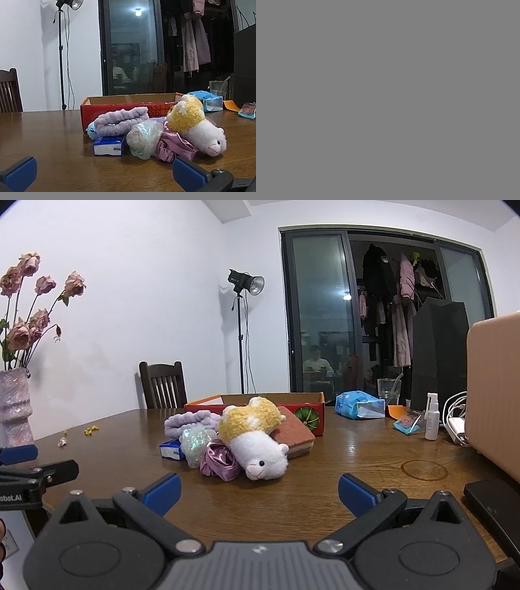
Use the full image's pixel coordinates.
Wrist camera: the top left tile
Please, the length of the lilac headband at (120, 122)? Answer in millimeters. Roughly is fine.

~102 millimeters

Figure out the length of the blue tissue pack at (109, 145). Answer in millimeters. Roughly is fine.

~57 millimeters

To pick up the iridescent pouch at (143, 138), how wide is it across? Answer in millimeters. Roughly is fine.

~52 millimeters

Edge to edge, how wide is the lilac headband at (120, 122)? Answer in millimeters. Roughly is fine.

~46 millimeters

How wide is the blue tissue pack at (109, 145) where the fingers would close on it? Answer in millimeters. Roughly is fine.

~35 millimeters

